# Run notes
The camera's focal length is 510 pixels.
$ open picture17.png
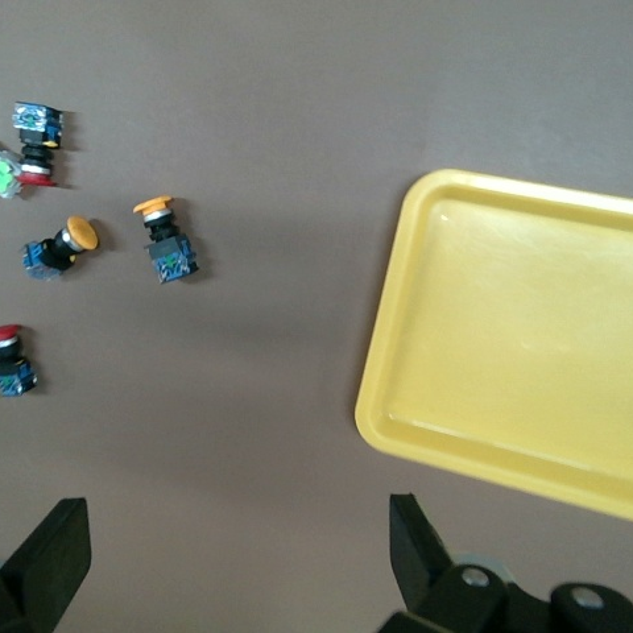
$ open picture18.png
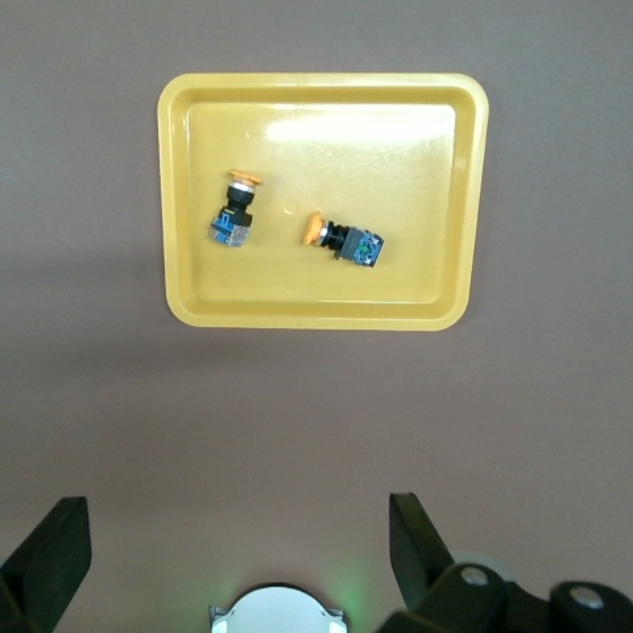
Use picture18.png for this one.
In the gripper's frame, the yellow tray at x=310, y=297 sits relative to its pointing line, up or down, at 3 centimetres up.
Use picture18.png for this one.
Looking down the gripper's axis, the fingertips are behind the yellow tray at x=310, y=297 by 43 centimetres.
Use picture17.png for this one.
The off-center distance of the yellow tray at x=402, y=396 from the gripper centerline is 14 centimetres right.
